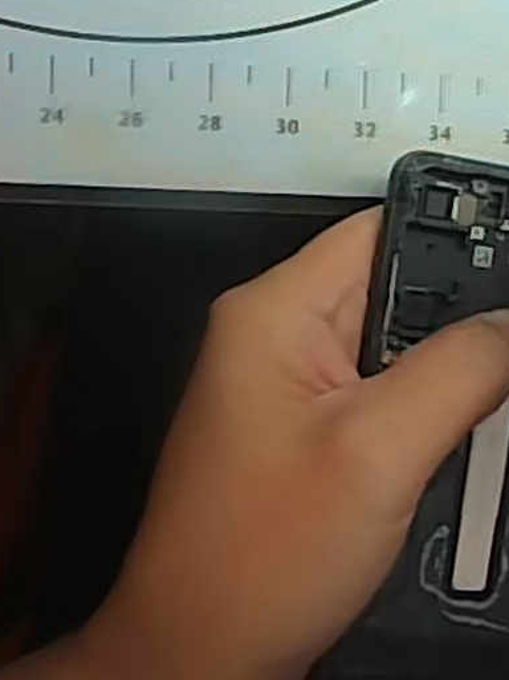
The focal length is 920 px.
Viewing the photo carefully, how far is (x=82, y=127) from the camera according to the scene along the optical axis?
236 mm

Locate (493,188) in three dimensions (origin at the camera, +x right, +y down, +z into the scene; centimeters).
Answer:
(6.0, -3.8, 22.3)

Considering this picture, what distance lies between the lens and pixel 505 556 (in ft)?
0.80

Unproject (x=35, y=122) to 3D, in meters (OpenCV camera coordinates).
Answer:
(-0.056, -0.056, 0.236)

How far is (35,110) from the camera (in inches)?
9.26

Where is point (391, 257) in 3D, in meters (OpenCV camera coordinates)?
(0.033, -0.020, 0.219)

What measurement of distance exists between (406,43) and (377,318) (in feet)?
0.24

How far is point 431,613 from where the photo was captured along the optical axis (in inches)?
9.44

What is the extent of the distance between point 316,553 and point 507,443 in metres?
0.07

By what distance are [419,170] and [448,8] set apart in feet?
0.16

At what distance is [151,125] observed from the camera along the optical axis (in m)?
0.23

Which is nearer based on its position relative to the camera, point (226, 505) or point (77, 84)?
point (226, 505)

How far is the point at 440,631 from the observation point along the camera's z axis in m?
0.24

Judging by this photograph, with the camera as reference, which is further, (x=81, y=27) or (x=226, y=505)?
(x=81, y=27)

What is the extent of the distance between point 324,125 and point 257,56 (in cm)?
2.5

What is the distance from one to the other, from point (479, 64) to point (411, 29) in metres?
0.02

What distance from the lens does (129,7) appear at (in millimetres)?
229

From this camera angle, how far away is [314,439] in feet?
0.64

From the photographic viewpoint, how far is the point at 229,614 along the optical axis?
195 mm

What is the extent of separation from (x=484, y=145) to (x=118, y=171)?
3.76 inches
